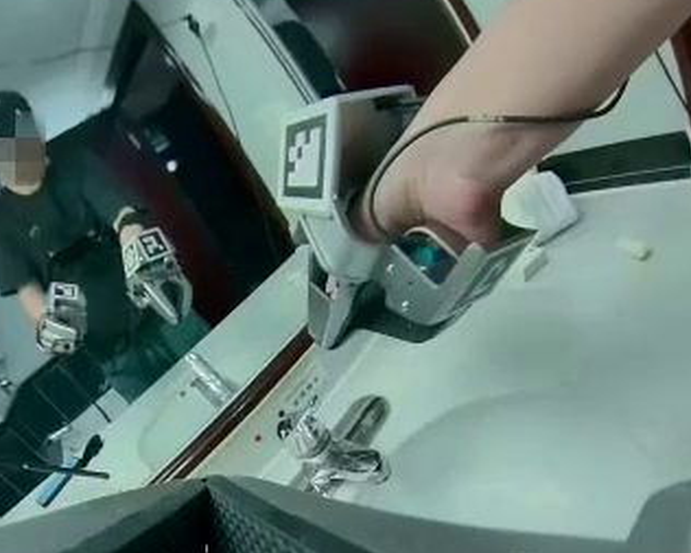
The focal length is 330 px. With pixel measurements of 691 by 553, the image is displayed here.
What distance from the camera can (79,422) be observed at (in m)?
1.646

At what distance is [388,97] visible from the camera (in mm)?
209

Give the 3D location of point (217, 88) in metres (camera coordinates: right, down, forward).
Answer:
(-0.387, -0.665, 1.019)

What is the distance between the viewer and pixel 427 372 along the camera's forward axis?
52.9cm

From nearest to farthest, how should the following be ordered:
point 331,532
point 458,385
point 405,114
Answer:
point 331,532 → point 405,114 → point 458,385

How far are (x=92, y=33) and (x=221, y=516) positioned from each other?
1.826 meters

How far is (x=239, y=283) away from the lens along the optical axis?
6.314ft

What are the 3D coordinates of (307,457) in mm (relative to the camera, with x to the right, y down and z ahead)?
(-33, 217, 370)

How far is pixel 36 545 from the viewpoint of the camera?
0.036 meters

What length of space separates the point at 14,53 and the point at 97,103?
0.620m

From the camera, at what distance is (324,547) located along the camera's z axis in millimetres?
61

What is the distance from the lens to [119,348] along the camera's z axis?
33.03 inches

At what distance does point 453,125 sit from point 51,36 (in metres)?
1.646

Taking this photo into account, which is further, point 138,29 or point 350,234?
point 138,29

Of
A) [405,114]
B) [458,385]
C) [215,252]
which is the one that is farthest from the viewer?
[215,252]

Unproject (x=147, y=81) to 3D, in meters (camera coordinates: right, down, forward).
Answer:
(-0.747, -0.863, 1.129)

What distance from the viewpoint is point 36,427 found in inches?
48.36

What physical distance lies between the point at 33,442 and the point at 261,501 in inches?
78.81

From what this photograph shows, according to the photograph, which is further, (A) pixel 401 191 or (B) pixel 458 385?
(B) pixel 458 385

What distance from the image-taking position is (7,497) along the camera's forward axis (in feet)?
2.721

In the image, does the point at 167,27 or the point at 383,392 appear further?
the point at 167,27

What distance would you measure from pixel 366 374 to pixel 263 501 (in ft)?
1.667

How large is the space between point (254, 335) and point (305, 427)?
545 millimetres
